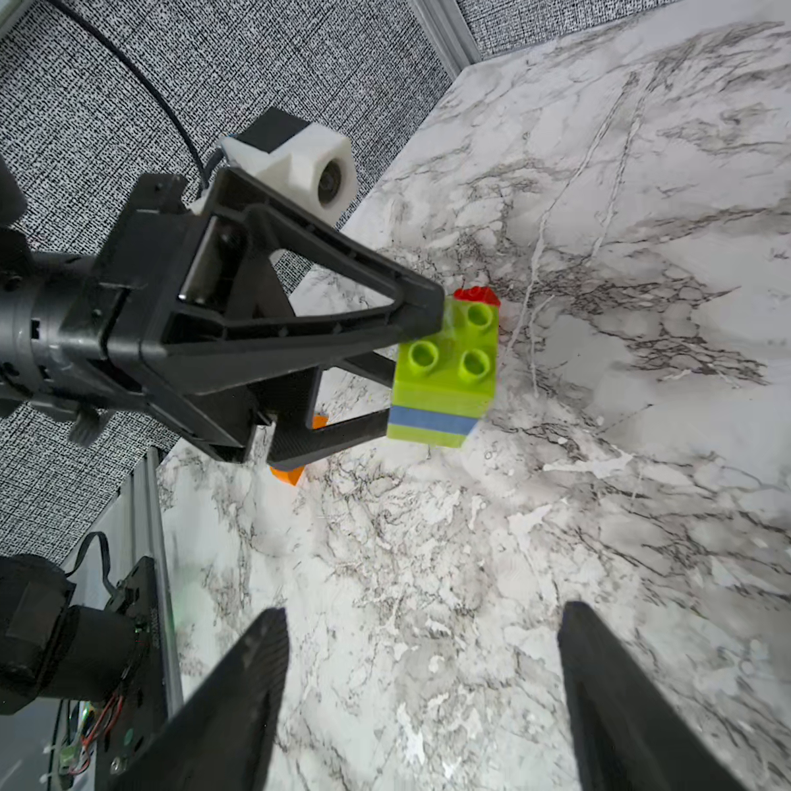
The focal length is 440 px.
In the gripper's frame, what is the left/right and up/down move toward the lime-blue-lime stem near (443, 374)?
Right: 0.7 centimetres, up: 2.7 centimetres.
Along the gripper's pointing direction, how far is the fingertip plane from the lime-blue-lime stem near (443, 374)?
~6.7 centimetres.
